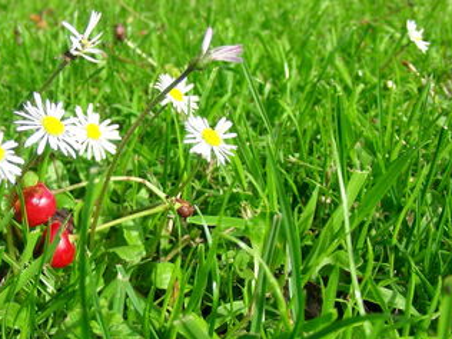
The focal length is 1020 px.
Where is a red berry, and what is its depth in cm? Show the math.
Pixel: (63, 245)
Opposite edges: (55, 220), (66, 265)
Apparent span = sqrt((66 - 55)^2 + (265 - 220)^2) = 46 px
Real span: about 1.5 cm
Depth = focal length * real span / apparent span = 1020 * 1.5 / 46 = 33.3 cm
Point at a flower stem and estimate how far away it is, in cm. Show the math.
Pixel: (126, 140)
Opposite edges: (89, 236), (189, 63)
Apparent span = sqrt((189 - 89)^2 + (236 - 63)^2) = 200 px
Real span: about 6.4 cm
Depth = focal length * real span / apparent span = 1020 * 6.4 / 200 = 32.6 cm
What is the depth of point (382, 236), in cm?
35.9
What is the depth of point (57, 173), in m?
0.412
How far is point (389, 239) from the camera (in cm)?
35.3
